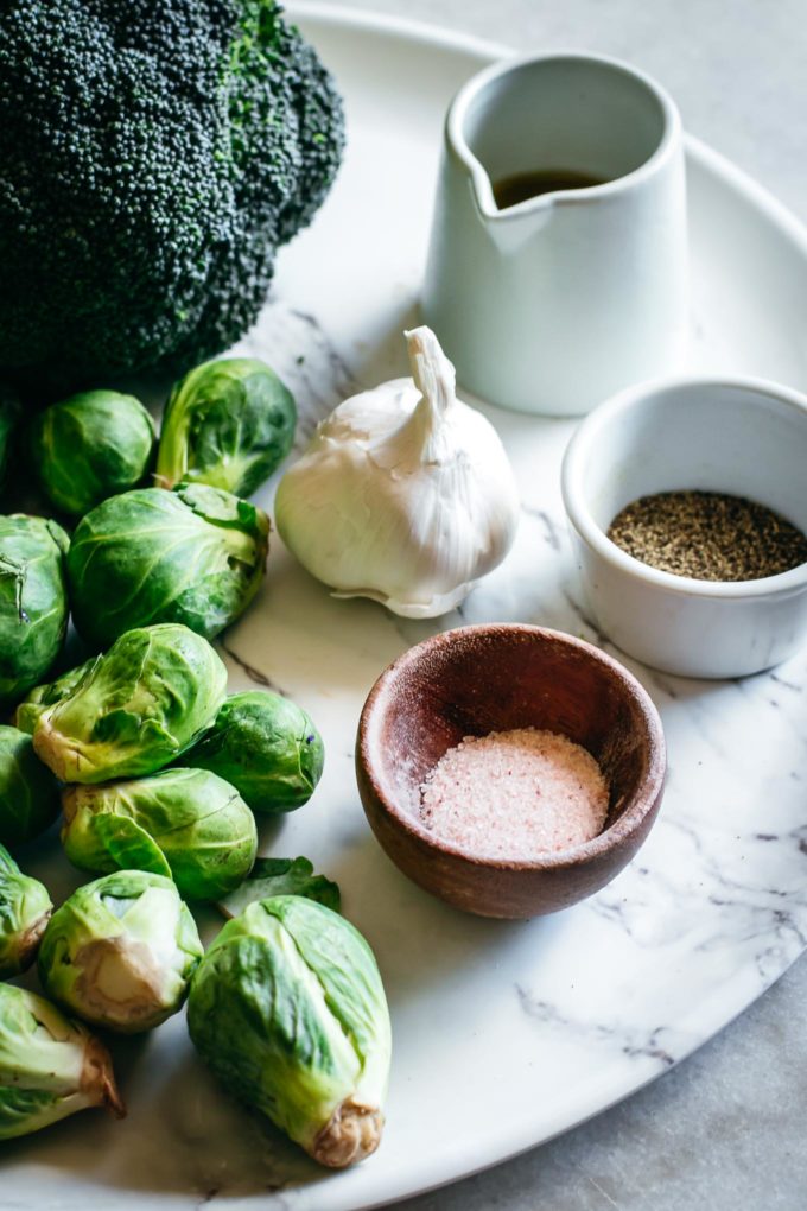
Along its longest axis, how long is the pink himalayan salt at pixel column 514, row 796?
roughly 3.7 centimeters
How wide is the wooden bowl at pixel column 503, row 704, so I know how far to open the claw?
roughly 6.3 centimeters
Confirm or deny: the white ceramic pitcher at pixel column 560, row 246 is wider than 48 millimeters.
yes
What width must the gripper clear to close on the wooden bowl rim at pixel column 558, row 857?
roughly 6.0 centimeters
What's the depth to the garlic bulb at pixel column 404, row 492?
roughly 46.2 centimeters
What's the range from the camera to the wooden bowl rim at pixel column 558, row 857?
roughly 40.3 centimeters
